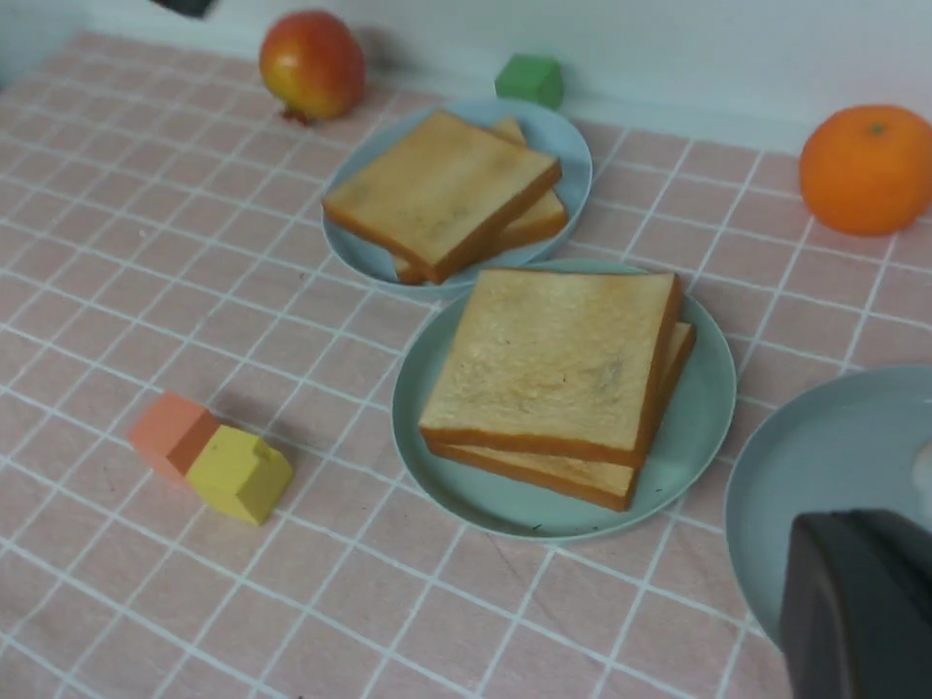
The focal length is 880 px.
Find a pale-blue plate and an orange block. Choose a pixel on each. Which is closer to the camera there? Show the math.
Pale-blue plate: at (551, 134), depth ≈ 60.7 cm
Orange block: at (172, 433), depth ≈ 48.6 cm
Compare the depths: 48.6 < 60.7
Closer to the camera: orange block
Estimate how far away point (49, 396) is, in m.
0.577
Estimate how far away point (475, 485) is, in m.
0.462
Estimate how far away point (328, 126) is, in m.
0.701
